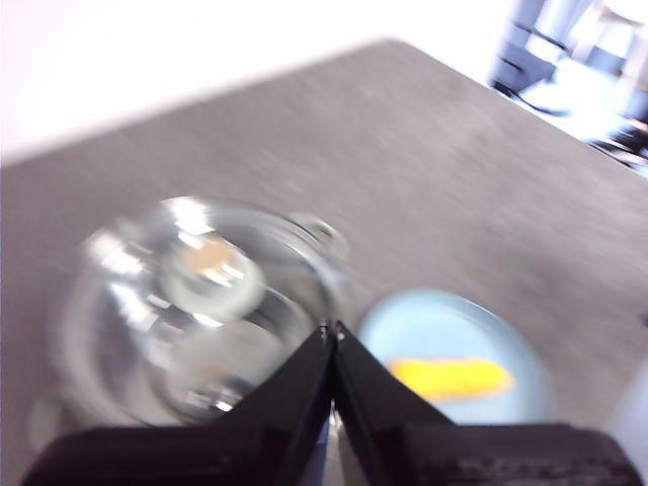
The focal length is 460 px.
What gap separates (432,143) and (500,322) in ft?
1.280

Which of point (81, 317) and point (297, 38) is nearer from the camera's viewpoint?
point (81, 317)

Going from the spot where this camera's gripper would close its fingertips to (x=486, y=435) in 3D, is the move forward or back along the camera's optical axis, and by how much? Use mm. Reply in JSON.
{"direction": "back", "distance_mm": 77}

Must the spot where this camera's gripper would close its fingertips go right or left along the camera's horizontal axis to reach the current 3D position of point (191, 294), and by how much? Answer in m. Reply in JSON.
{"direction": "left", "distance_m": 0.106}

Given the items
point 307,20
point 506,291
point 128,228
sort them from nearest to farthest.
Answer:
point 128,228, point 506,291, point 307,20

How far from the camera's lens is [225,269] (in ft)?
1.136

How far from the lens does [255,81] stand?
88.6 cm

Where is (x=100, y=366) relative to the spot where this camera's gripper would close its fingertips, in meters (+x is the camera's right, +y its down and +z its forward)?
(-0.180, 0.069, 0.229)

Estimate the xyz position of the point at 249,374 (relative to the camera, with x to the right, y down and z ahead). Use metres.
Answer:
(-0.076, 0.122, 0.428)

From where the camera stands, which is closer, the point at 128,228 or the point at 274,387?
the point at 274,387

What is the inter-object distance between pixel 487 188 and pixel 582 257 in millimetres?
178

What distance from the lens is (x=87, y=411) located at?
0.326 m

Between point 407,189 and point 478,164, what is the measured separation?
160 millimetres

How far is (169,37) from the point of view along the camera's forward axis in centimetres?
73.9

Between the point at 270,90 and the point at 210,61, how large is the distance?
0.389ft

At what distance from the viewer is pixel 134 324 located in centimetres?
41.5

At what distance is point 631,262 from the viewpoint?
69.2cm

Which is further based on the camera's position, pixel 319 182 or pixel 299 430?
pixel 319 182

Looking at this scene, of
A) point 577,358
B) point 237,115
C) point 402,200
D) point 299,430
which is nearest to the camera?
point 299,430

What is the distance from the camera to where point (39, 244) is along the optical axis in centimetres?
57.4

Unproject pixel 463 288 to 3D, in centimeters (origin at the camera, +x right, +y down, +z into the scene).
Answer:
(17.6, 6.0, 61.6)

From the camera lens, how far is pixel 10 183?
63.0 centimetres

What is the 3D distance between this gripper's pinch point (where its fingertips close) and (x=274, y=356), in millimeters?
333

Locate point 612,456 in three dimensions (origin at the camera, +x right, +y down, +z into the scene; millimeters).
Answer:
(32, 24, 53)

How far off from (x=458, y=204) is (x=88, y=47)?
595 millimetres

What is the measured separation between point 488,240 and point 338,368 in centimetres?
62.6

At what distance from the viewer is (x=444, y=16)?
1.241 meters
